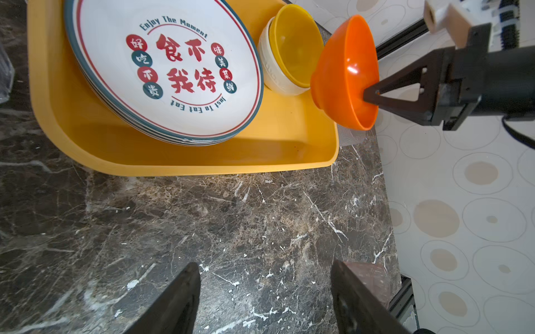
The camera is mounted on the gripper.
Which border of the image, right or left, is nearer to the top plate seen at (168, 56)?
Left.
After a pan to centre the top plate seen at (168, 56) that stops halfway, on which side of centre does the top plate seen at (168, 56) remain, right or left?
Left.
